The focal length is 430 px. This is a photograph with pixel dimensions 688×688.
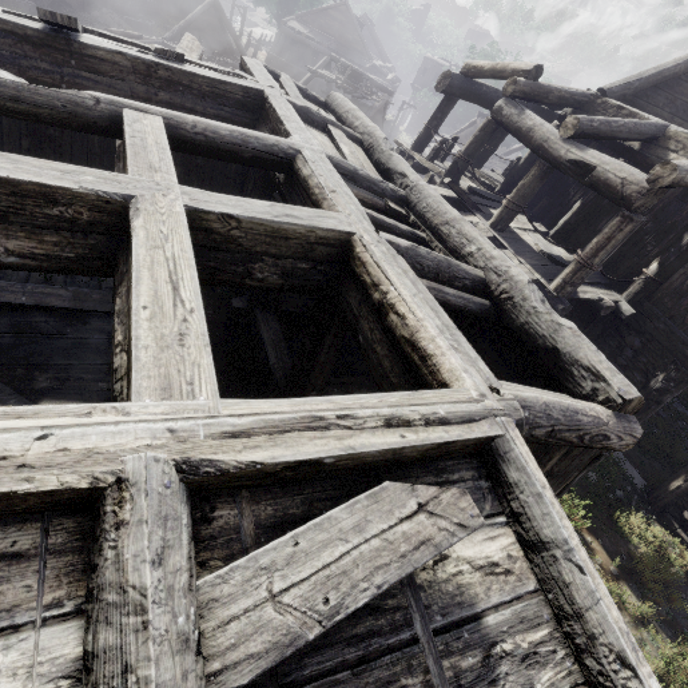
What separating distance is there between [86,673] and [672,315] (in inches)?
415

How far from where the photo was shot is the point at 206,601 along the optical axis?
1.73 m

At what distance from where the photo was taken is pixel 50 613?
5.07 ft

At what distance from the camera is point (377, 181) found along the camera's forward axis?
6610 mm

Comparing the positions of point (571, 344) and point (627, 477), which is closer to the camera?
point (571, 344)

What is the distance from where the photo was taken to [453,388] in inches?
123

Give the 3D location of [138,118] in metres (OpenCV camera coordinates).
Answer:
(-2.27, -2.48, 4.43)

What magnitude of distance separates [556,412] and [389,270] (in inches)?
72.0

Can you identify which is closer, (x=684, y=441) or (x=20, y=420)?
(x=20, y=420)

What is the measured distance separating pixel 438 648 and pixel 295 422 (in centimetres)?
124

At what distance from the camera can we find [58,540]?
166cm

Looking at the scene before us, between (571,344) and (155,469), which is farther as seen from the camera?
(571,344)

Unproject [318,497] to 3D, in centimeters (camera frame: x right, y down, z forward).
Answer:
(-14, 79, 226)

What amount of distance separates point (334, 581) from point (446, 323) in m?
2.33

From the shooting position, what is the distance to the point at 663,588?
24.0ft

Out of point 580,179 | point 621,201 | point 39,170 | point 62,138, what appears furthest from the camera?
point 580,179

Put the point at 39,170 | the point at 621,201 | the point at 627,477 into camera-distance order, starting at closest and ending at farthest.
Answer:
the point at 39,170
the point at 621,201
the point at 627,477

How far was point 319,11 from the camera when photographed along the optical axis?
3843 cm

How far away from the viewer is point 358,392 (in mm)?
7220

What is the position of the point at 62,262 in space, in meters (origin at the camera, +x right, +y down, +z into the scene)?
(-2.34, -0.68, 3.35)

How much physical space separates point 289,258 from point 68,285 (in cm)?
442

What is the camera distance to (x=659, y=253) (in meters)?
9.13

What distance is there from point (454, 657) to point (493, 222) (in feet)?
30.7
